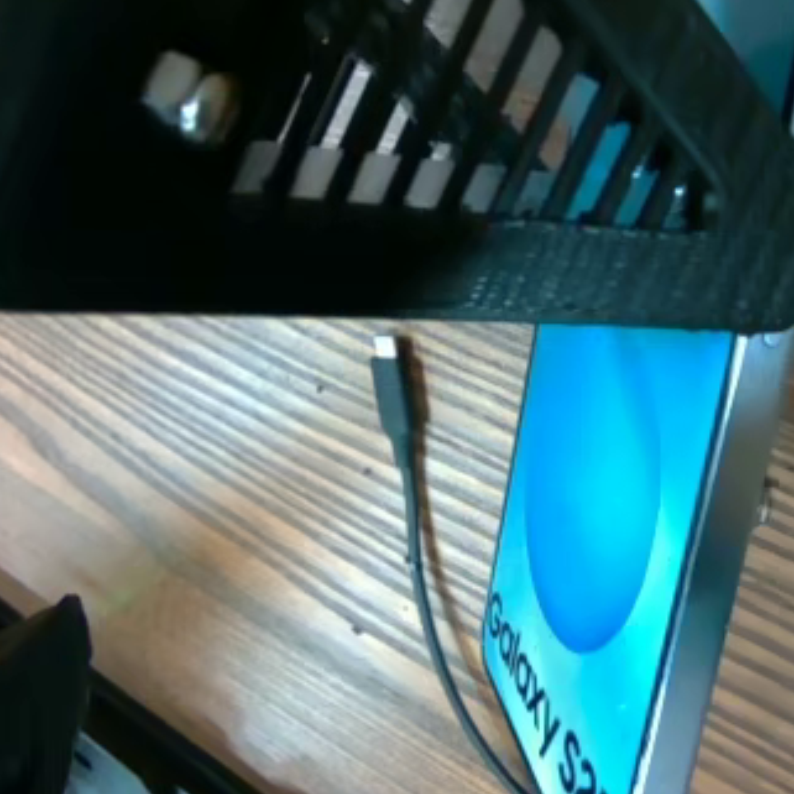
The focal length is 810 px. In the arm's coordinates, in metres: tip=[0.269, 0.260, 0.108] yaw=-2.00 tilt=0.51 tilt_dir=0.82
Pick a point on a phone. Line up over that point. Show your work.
Phone: at (641, 397)
Where the gripper would land: (556, 531)
Offset right in the picture ≈ 0.013 m
Offset up in the picture ≈ 0.026 m
Picture right, in the arm's axes = (cos(yaw), sin(yaw)) = (cos(-2.00), sin(-2.00)) = (-0.416, -0.909)
Picture up, in the arm's axes = (-sin(yaw), cos(yaw)) = (0.909, -0.416)
Move = offset right · picture right + offset up · picture up = 0.013 · (-0.416, -0.909) + 0.026 · (0.909, -0.416) = (0.018, -0.023) m
Goal = tip + move = (0.269, 0.260) + (0.018, -0.023) = (0.287, 0.237) m
Distance to move = √(0.018² + (-0.023)²) = 0.029 m
Lined up before the move (within 0.02 m)? 0.029 ≥ 0.02, so no
